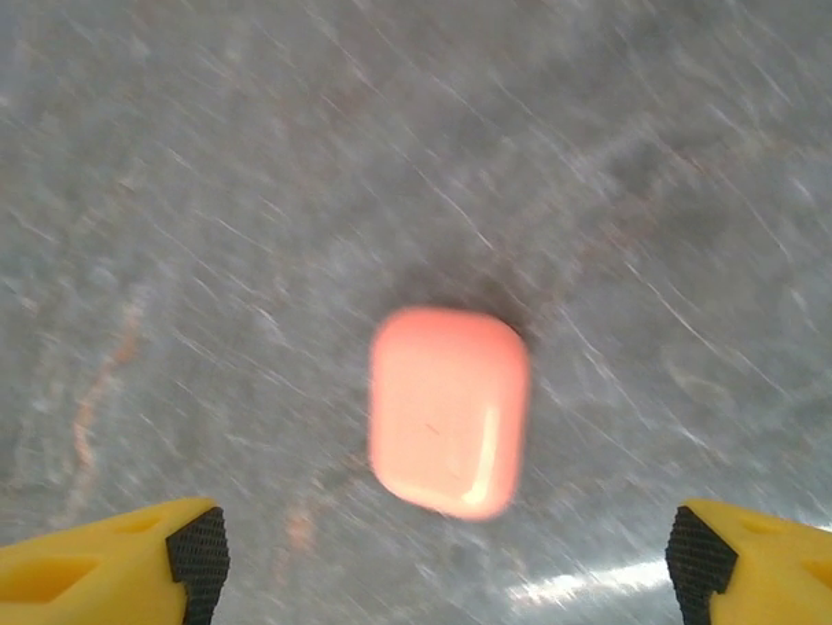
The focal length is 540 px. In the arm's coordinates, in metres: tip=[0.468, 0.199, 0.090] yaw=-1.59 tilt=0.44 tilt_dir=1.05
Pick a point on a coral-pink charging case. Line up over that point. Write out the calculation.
Coral-pink charging case: pixel (449, 411)
Going straight down, the gripper lands at: (526, 407)
Offset right in the image ≈ -0.019 m
Offset up in the image ≈ -0.001 m
Image right, in the arm's axes = (cos(yaw), sin(yaw)) = (cos(-1.59), sin(-1.59)) = (-0.019, -1.000)
Image up, in the arm's axes = (-sin(yaw), cos(yaw)) = (1.000, -0.019)
Move = offset right × image right + offset up × image up = -0.019 × (-0.019, -1.000) + (-0.001) × (1.000, -0.019) = (-0.001, 0.019) m
Goal = tip + move = (0.468, 0.199) + (-0.001, 0.019) = (0.467, 0.218) m
Distance to move = √((-0.001)² + 0.019²) = 0.019 m
Lined up to begin with (within 0.02 m)? 0.019 < 0.02, so yes
